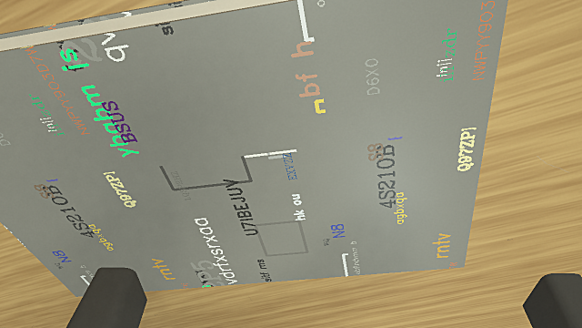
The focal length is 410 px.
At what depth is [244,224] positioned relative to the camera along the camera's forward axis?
0.19 metres

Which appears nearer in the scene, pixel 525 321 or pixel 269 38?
pixel 269 38

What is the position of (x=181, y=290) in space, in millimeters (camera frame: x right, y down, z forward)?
(-68, 78, 257)

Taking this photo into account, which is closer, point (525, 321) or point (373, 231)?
point (373, 231)

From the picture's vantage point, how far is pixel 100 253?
204 mm

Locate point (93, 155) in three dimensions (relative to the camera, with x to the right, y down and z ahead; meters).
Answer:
(-0.076, -0.003, 0.160)

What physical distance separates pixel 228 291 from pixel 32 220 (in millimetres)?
117

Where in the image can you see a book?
[248, 138]

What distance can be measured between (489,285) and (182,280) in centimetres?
17.6

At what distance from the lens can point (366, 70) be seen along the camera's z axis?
0.432ft

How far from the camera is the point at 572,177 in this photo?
183mm

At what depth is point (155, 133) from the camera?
0.15 m

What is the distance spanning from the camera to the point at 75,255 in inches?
8.11

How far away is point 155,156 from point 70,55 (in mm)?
46

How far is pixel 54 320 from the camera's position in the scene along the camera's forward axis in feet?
0.95

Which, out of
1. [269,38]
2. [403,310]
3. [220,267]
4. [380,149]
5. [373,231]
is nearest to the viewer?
[269,38]

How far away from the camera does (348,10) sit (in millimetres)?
119

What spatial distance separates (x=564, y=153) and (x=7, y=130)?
220 millimetres
